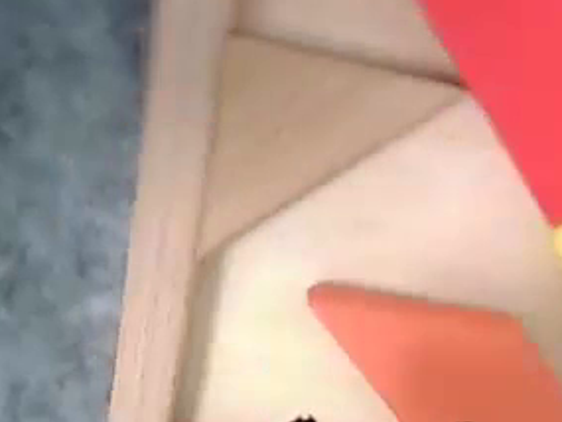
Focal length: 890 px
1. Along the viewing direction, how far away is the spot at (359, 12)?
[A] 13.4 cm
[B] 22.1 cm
A
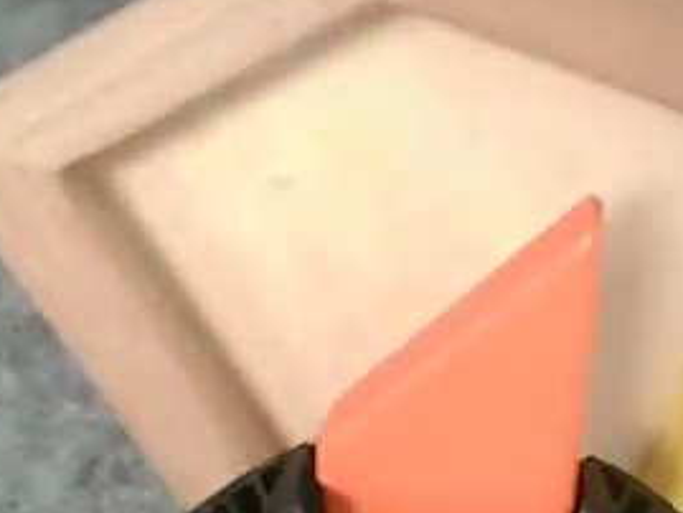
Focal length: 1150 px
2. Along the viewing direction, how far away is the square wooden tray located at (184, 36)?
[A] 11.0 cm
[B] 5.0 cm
A
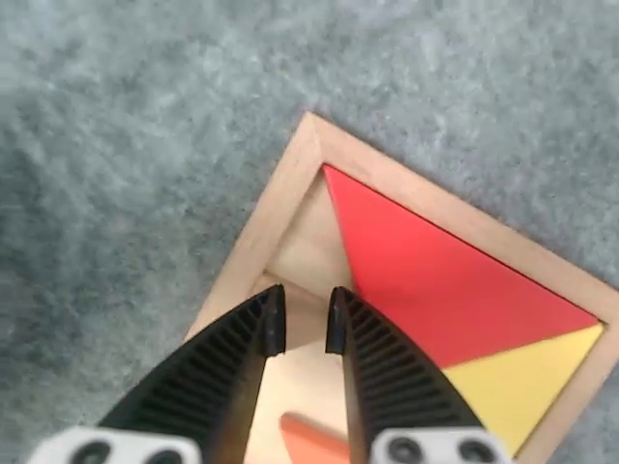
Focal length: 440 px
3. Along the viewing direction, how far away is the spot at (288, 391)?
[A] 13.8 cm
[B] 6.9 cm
A
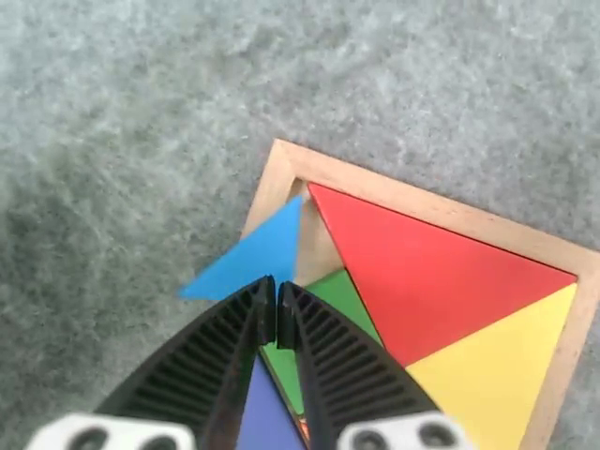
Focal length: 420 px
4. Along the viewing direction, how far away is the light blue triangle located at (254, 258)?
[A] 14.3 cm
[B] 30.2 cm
A
